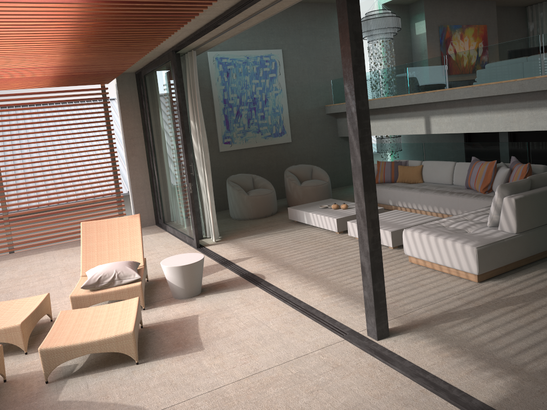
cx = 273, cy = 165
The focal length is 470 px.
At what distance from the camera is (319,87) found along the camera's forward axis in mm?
10890

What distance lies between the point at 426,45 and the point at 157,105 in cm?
717

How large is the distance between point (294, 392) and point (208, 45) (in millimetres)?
5065

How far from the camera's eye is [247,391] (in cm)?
319

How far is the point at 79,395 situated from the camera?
337 centimetres

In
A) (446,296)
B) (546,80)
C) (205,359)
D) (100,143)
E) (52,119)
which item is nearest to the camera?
(205,359)

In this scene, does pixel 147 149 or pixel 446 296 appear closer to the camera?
pixel 446 296

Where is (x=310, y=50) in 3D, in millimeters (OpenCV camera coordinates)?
(833, -2617, 10740)

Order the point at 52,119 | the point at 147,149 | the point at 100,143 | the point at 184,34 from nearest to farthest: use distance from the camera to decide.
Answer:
the point at 184,34
the point at 147,149
the point at 100,143
the point at 52,119

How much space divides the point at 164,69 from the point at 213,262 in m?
3.08

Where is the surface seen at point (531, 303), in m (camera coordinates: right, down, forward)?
(2.19, 1.17, 4.00)

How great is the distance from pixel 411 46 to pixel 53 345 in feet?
35.9

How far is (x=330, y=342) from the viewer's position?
147 inches

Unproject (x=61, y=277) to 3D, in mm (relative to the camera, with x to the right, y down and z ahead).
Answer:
(-2848, 1513, 6349)

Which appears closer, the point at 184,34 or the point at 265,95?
the point at 184,34

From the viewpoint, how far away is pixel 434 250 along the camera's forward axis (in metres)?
4.91

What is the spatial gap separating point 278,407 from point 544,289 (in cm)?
276

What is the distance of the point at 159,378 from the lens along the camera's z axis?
349 centimetres

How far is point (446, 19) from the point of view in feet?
39.3

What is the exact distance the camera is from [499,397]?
280 cm

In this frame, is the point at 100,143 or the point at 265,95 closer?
the point at 265,95

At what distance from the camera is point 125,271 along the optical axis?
489cm

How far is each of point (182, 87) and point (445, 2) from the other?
7.94m
